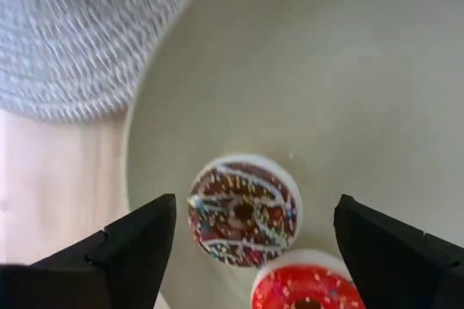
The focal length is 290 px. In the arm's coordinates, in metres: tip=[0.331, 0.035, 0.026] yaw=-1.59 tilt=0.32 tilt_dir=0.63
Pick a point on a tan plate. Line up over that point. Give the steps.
Tan plate: pixel (390, 105)
Going straight down, the gripper lands at: (261, 206)
Offset right in the image ≈ 0.050 m
Offset up in the image ≈ 0.041 m
Image right, in the arm's axes = (cos(yaw), sin(yaw)) = (cos(-1.59), sin(-1.59)) = (-0.019, -1.000)
Image up, in the arm's axes = (-sin(yaw), cos(yaw)) = (1.000, -0.019)
Move = offset right × image right + offset up × image up = 0.050 × (-0.019, -1.000) + 0.041 × (1.000, -0.019) = (0.040, -0.051) m
New position = tip + move = (0.331, 0.035) + (0.040, -0.051) = (0.371, -0.016) m
Length of the move = √(0.040² + (-0.051)²) = 0.065 m
Lined up before moving (within 0.02 m)? 0.065 ≥ 0.02, so no
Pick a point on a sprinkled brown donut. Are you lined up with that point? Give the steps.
Sprinkled brown donut: pixel (242, 211)
Going straight down, the gripper lands at: (261, 206)
Offset right in the image ≈ -0.009 m
Offset up in the image ≈ -0.002 m
Image right, in the arm's axes = (cos(yaw), sin(yaw)) = (cos(-1.59), sin(-1.59)) = (-0.019, -1.000)
Image up, in the arm's axes = (-sin(yaw), cos(yaw)) = (1.000, -0.019)
Move = offset right × image right + offset up × image up = -0.009 × (-0.019, -1.000) + (-0.002) × (1.000, -0.019) = (-0.002, 0.009) m
New position = tip + move = (0.331, 0.035) + (-0.002, 0.009) = (0.329, 0.044) m
Length of the move = √((-0.002)² + 0.009²) = 0.009 m
Lined up (within 0.02 m)? 0.009 < 0.02, so yes
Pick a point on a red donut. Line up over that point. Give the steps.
Red donut: pixel (307, 295)
Going straight down, the gripper lands at: (261, 206)
Offset right in the image ≈ 0.019 m
Offset up in the image ≈ -0.039 m
Image right, in the arm's axes = (cos(yaw), sin(yaw)) = (cos(-1.59), sin(-1.59)) = (-0.019, -1.000)
Image up, in the arm's axes = (-sin(yaw), cos(yaw)) = (1.000, -0.019)
Move = offset right × image right + offset up × image up = 0.019 × (-0.019, -1.000) + (-0.039) × (1.000, -0.019) = (-0.039, -0.018) m
New position = tip + move = (0.331, 0.035) + (-0.039, -0.018) = (0.292, 0.017) m
Length of the move = √((-0.039)² + (-0.018)²) = 0.043 m
Lined up before moving (within 0.02 m)? 0.043 ≥ 0.02, so no
